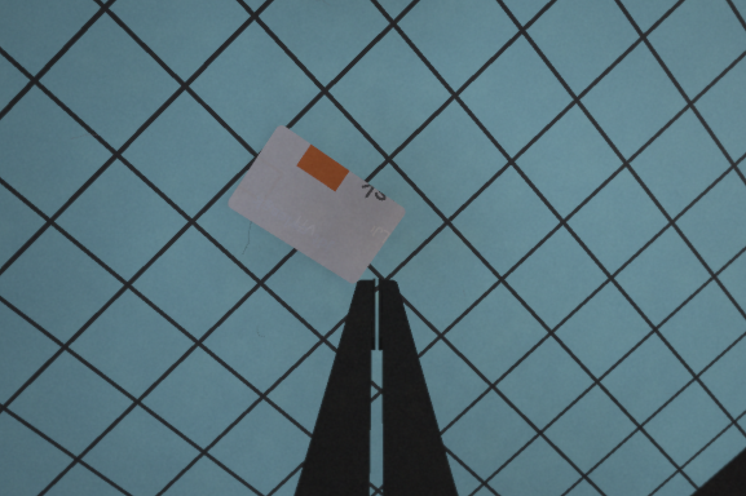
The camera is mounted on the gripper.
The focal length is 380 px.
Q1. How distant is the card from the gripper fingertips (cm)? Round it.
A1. 9 cm

